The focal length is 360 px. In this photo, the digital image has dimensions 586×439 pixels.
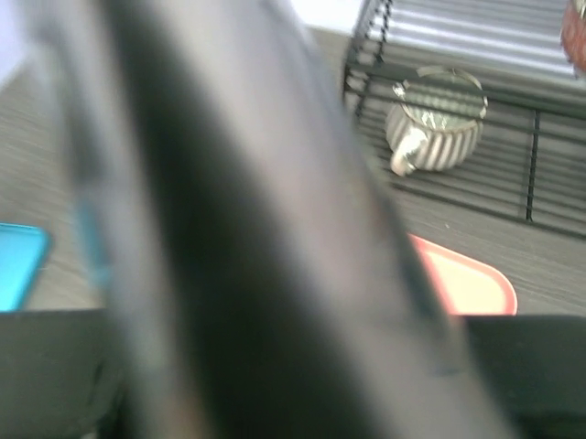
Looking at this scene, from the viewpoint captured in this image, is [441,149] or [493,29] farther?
[493,29]

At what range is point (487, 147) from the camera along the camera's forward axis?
434 millimetres

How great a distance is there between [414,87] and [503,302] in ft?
0.778

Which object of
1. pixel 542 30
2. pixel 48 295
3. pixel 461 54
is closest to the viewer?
pixel 48 295

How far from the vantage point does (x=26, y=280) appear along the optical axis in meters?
0.397

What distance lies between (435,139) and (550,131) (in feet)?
0.654

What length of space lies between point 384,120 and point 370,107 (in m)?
0.027

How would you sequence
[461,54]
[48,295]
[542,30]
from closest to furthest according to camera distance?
[48,295], [542,30], [461,54]

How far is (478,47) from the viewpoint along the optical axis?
493 millimetres

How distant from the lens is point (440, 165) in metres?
0.379

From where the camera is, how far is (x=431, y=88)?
375 mm

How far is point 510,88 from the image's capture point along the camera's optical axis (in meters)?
0.473

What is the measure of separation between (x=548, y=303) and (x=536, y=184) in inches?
5.45

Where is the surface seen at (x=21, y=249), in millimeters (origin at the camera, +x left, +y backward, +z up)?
(322, -418, -36)

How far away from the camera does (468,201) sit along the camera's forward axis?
406mm

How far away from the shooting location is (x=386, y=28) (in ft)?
1.692

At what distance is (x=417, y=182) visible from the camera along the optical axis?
421 mm

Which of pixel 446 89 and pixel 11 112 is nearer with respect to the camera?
pixel 446 89

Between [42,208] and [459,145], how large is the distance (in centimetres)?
48.9

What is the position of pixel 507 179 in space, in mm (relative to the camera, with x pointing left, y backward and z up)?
(-249, -415, 46)

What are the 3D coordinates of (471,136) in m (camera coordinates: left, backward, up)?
(-0.175, -0.353, 0.082)

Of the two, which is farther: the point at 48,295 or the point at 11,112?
the point at 11,112

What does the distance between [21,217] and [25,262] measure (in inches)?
2.51
